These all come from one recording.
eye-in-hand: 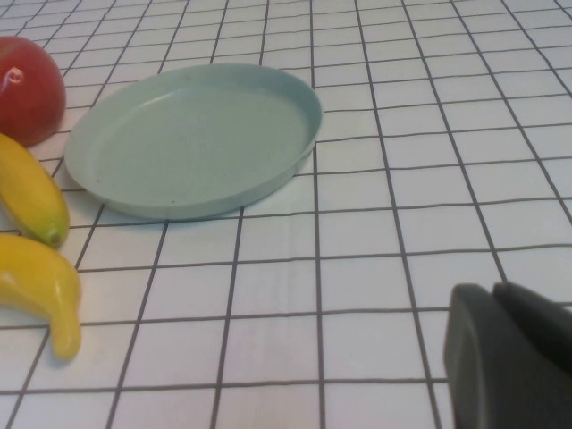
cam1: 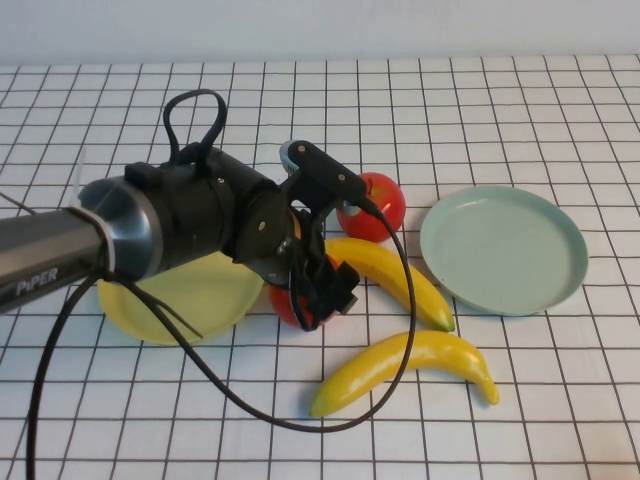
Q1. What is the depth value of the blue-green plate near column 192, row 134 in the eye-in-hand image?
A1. 0.402m

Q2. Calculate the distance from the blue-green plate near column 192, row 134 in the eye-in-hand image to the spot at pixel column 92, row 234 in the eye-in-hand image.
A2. 0.110m

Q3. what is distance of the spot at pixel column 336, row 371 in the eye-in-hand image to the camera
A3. 0.248m

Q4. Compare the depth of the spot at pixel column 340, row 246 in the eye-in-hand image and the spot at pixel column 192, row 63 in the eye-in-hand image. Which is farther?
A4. the spot at pixel column 192, row 63 in the eye-in-hand image

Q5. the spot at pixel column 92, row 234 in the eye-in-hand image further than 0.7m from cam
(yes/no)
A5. no

